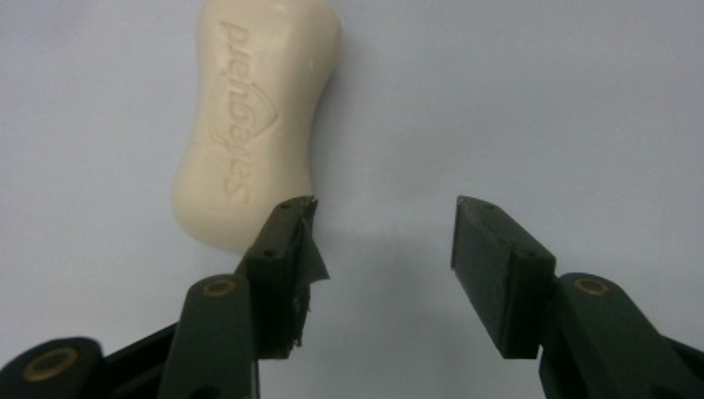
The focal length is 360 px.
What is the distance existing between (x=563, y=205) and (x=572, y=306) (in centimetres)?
8.7

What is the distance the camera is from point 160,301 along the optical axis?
0.512 feet

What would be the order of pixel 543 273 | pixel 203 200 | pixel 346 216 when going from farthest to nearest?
pixel 346 216 → pixel 203 200 → pixel 543 273

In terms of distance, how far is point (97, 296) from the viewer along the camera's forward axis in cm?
15.9

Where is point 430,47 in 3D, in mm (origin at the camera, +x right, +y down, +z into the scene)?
(30, -57, 136)

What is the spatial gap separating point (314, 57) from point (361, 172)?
0.151ft

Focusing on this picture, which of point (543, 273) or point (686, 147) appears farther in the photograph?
point (686, 147)

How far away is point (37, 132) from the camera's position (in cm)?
15.6

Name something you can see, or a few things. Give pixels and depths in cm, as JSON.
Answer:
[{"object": "soap bar", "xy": [253, 125], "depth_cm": 12.2}]

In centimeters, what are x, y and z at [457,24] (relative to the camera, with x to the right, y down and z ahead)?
(4.0, -6.6, 13.5)

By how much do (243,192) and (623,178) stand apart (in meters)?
0.14

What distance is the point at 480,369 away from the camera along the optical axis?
0.474 feet

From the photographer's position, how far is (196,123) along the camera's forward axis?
0.411ft

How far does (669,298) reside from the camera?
0.14 meters

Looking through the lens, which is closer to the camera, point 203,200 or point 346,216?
point 203,200

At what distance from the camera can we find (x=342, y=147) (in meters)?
0.14

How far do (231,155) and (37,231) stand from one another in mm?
110

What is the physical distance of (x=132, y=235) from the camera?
0.508 ft
